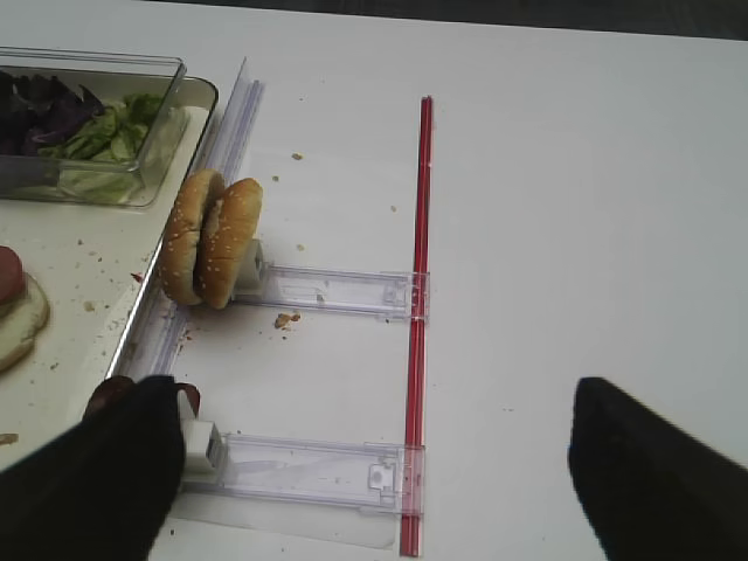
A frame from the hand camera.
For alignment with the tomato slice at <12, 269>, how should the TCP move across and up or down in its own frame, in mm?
Left: 242 millimeters; down: 71 millimeters
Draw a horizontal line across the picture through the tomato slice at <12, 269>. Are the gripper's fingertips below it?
Yes
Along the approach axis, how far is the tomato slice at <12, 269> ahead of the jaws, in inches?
Approximately 10.2 inches
